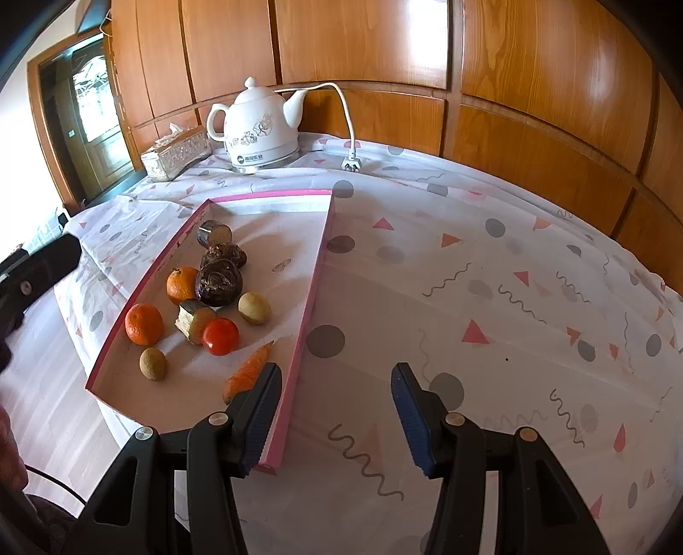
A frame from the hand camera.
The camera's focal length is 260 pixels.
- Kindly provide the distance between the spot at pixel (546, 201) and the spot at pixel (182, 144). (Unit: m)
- They're about 0.830 meters apart.
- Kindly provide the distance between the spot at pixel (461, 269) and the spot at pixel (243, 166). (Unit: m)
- They're about 0.450 meters apart.
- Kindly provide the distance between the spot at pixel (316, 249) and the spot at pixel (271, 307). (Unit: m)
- They're about 0.094 meters apart.
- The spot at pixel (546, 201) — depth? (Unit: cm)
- Close to 33.7 centimeters.
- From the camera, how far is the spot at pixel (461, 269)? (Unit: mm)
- Estimated at 268 millimeters.
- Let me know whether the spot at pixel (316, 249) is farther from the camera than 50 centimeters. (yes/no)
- No.
